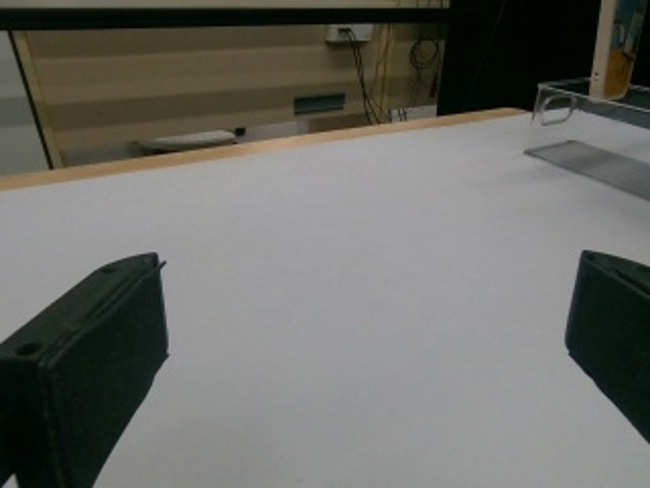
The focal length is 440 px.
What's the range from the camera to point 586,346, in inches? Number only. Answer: 3.6
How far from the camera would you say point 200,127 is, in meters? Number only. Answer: 1.482
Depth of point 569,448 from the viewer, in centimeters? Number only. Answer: 17.9
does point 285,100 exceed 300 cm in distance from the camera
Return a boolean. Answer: false
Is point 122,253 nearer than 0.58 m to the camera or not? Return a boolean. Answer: true
